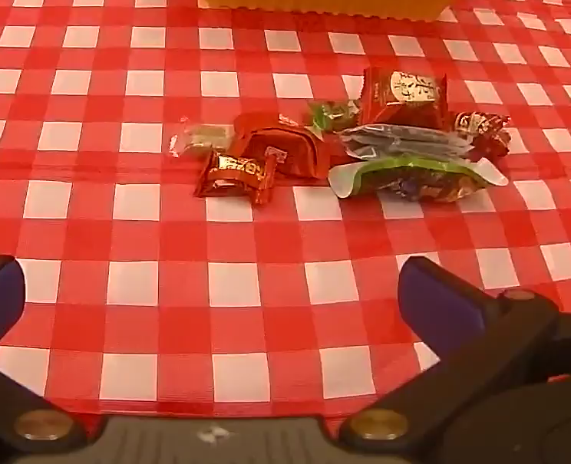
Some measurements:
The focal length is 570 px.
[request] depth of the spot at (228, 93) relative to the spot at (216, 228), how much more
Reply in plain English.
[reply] Behind the spot at (216, 228), at a greater camera distance, sits the spot at (228, 93), by 6.9 cm.
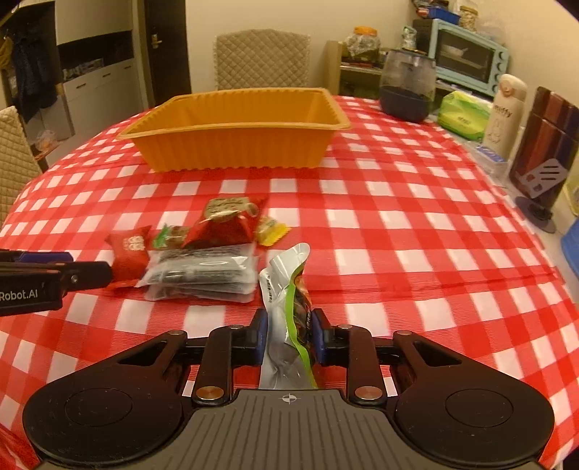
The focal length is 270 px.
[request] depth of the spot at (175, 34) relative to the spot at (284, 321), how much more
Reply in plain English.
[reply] Behind the spot at (284, 321), at a greater camera distance, sits the spot at (175, 34), by 192.7 cm.
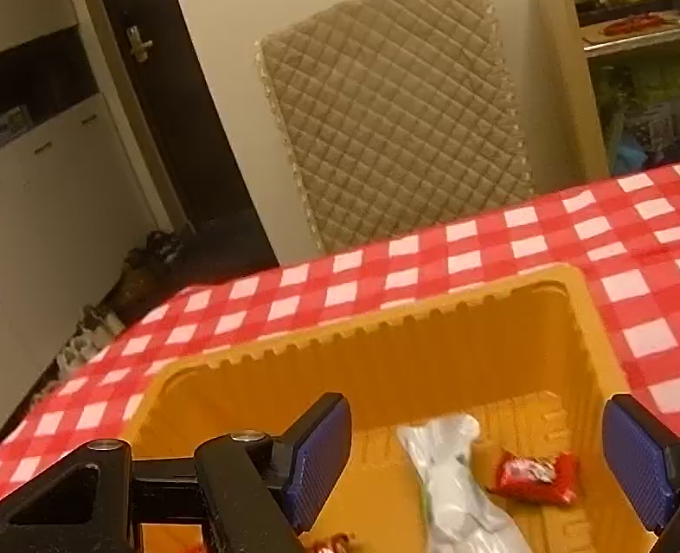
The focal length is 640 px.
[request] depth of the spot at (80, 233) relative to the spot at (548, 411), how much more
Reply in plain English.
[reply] Behind the spot at (548, 411), at a greater camera distance, sits the spot at (80, 233), by 233.2 cm.
